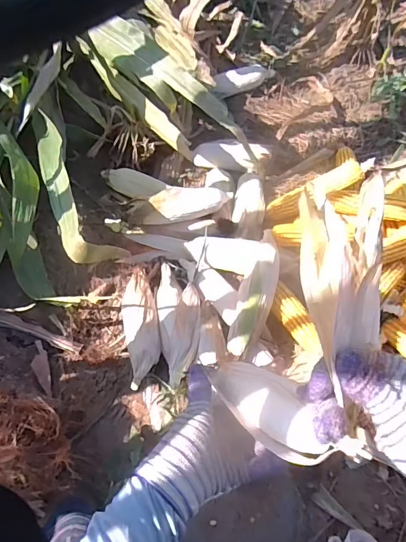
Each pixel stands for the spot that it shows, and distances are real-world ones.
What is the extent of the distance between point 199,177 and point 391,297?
506 millimetres

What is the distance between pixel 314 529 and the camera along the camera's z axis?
632mm

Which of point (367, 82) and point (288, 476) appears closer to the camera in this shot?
point (288, 476)

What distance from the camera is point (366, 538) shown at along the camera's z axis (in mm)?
611

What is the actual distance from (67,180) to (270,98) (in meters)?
0.638

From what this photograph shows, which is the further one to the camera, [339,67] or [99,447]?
[339,67]

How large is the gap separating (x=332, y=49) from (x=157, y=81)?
0.592m

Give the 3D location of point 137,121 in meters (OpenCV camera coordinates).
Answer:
(-0.140, -0.319, 0.892)

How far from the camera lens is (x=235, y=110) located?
1.079 meters

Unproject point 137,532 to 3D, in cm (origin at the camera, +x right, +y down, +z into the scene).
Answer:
(-5.4, 21.3, 33.9)

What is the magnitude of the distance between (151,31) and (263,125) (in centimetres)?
37.8

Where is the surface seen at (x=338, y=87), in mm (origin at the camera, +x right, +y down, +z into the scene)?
(364, -492, 1121)

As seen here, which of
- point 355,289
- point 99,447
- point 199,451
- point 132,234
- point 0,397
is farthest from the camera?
point 132,234

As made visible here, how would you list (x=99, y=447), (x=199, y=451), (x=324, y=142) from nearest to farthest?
(x=199, y=451), (x=99, y=447), (x=324, y=142)

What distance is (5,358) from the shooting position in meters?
0.750

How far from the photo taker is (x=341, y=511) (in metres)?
0.640

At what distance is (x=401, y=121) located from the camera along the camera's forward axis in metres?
1.059

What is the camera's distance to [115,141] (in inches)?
36.38

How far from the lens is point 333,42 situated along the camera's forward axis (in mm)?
1129

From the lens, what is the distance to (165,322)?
2.500 ft

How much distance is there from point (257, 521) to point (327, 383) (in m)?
0.456

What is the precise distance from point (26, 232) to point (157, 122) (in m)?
0.338

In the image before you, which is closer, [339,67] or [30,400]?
[30,400]
